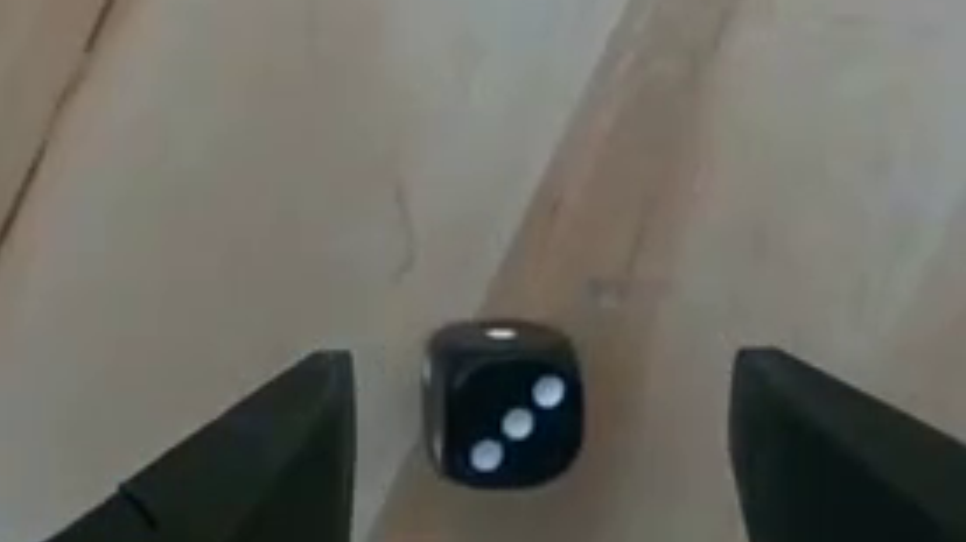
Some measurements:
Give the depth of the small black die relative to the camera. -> Somewhere near 11 centimetres.
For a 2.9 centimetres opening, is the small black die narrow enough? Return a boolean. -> true
